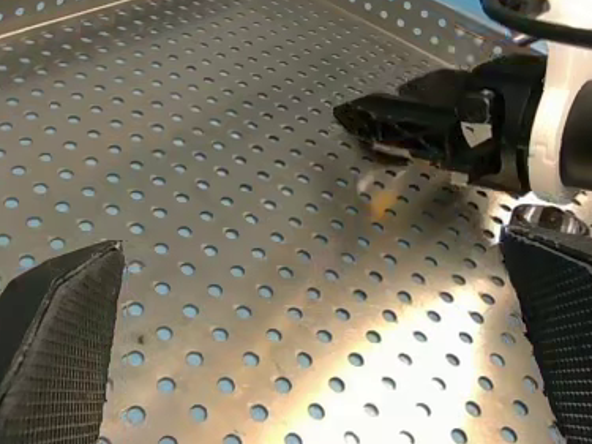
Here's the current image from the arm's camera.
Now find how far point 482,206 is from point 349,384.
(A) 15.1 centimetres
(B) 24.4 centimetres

A

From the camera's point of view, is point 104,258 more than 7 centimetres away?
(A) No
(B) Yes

B

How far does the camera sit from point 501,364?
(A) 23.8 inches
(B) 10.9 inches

B

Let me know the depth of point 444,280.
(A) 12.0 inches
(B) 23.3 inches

A

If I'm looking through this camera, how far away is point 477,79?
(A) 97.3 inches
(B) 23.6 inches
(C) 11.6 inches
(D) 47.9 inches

C

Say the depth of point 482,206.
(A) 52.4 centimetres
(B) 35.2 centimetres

B

